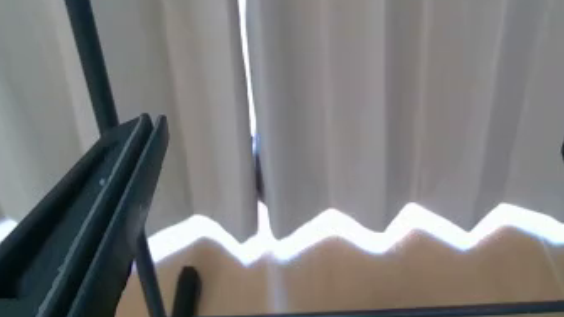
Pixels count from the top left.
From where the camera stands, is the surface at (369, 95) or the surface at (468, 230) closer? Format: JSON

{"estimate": "surface at (369, 95)"}

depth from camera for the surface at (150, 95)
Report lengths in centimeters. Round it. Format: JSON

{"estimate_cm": 88}

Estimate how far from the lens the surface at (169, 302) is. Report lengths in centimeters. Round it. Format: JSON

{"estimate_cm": 94}

